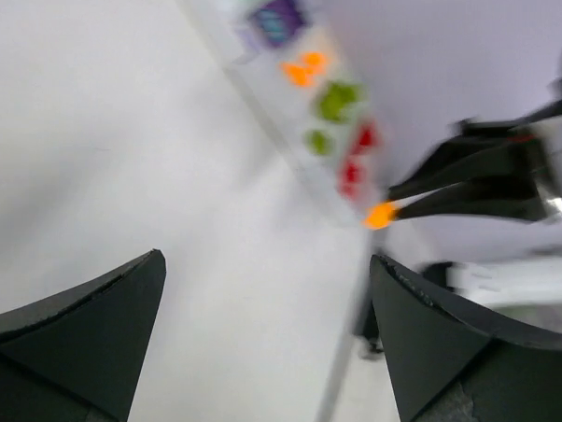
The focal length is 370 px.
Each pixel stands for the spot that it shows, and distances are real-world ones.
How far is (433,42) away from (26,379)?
0.71 metres

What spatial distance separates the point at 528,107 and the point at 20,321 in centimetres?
76.5

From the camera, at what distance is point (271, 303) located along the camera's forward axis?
1.500ft

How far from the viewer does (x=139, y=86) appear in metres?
0.37

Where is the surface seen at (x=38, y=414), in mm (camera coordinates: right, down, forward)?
(-51, 43, 75)

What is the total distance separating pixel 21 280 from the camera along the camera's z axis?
0.850 feet

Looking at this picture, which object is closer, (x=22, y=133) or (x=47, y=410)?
(x=47, y=410)

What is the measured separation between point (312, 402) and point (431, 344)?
446mm

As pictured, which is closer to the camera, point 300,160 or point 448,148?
point 448,148

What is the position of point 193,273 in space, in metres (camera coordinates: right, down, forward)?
(-0.090, 0.064, 0.376)

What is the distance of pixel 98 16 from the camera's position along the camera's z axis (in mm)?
354

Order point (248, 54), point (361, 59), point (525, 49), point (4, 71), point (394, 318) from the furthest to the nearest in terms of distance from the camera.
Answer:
point (361, 59)
point (525, 49)
point (248, 54)
point (4, 71)
point (394, 318)

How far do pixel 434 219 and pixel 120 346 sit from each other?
0.85m

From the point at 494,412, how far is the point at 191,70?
45.0 centimetres

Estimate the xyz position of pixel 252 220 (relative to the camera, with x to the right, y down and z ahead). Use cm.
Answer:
(-3.6, 1.3, 46.4)

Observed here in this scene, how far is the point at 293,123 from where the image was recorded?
57.6 cm

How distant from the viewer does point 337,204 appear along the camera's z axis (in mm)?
577

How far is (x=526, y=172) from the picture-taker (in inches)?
10.06

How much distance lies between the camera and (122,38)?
37.1cm

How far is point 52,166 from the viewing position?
0.959 ft

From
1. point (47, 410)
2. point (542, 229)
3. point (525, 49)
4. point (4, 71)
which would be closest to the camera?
point (47, 410)

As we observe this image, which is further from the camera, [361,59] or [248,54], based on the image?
[361,59]

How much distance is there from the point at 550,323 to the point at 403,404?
95.1cm
